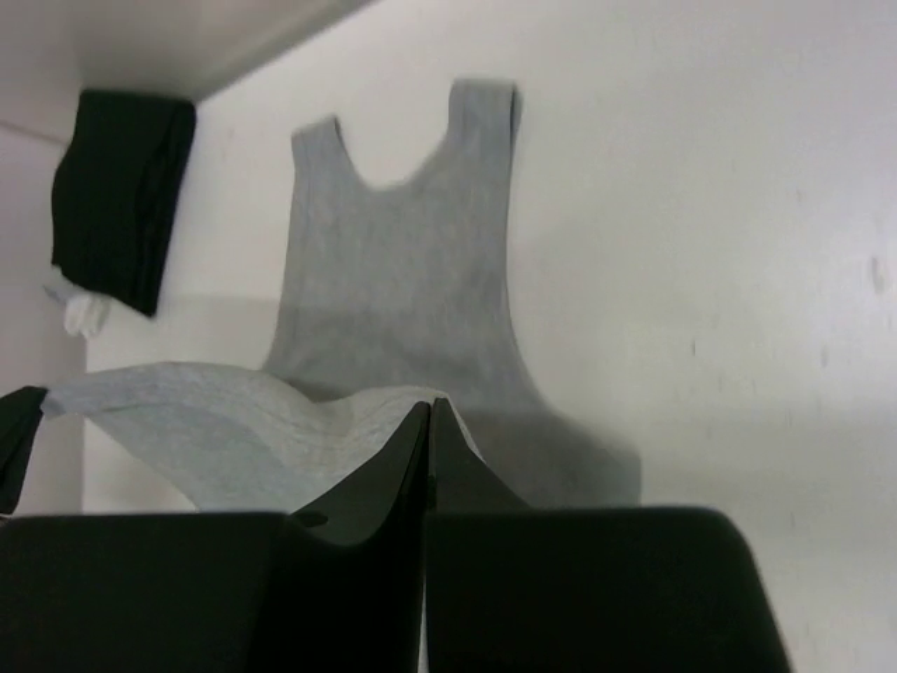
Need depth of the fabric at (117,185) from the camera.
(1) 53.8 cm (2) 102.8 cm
(1) 53.8 cm
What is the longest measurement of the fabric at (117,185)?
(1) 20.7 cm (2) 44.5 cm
(1) 20.7 cm
